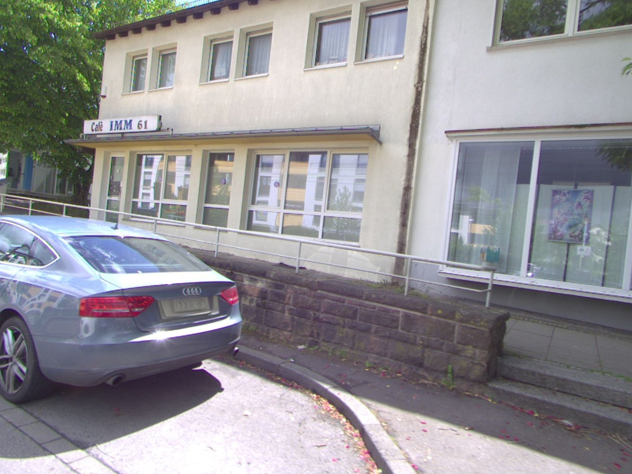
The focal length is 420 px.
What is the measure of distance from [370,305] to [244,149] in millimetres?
6897

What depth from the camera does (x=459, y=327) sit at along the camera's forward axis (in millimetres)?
4090

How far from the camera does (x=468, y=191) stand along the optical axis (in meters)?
7.65

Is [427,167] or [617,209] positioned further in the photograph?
[427,167]

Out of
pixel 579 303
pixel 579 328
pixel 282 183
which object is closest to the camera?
pixel 579 328

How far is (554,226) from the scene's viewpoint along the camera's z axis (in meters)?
6.85

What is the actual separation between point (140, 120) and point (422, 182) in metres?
8.10

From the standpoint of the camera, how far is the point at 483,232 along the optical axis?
7.45 meters

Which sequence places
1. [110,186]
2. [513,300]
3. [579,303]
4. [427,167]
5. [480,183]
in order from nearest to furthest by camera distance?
[579,303] < [513,300] < [480,183] < [427,167] < [110,186]

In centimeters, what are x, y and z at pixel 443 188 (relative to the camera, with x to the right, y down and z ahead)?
(243, -89, 787)

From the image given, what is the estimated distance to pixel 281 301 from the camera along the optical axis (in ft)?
17.6

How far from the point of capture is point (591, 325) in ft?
21.2

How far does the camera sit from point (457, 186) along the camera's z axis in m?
7.33

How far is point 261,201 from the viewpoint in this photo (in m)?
10.4

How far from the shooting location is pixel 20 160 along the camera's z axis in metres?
27.0

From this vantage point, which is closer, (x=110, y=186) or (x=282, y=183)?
(x=282, y=183)

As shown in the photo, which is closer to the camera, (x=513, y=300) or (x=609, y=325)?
(x=609, y=325)

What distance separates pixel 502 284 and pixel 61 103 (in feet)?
55.9

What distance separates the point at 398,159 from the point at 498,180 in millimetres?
1916

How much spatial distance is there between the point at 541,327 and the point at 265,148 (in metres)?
7.00

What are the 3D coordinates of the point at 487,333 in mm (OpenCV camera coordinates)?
(1649, 894, 3918)

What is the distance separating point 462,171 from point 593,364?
4.11 m

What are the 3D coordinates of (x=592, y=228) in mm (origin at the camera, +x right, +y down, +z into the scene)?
(4448, -125, 6543)
